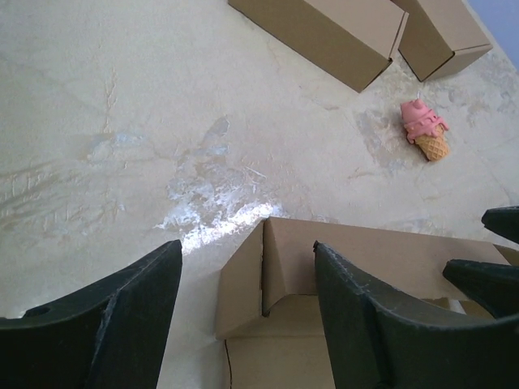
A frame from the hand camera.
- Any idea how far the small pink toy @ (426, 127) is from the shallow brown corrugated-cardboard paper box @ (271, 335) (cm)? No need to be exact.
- About 27 cm.
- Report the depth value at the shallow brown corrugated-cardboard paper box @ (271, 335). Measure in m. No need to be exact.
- Roughly 0.24 m from the viewpoint.
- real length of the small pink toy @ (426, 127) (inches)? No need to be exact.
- Approximately 3 in.
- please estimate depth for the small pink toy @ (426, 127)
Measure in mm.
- I'd estimate 338 mm.
